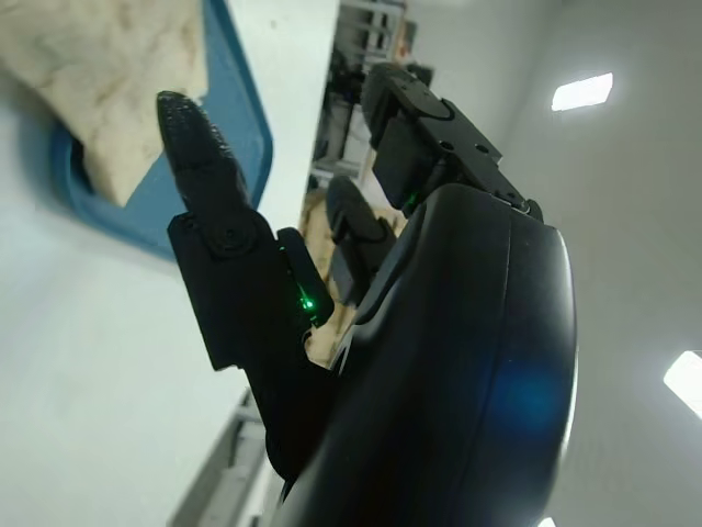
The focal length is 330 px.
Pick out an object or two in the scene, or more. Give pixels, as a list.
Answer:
- bread (100,65)

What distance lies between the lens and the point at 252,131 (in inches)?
13.69

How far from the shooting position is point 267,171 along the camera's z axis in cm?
38.5

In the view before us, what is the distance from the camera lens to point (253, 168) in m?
0.373
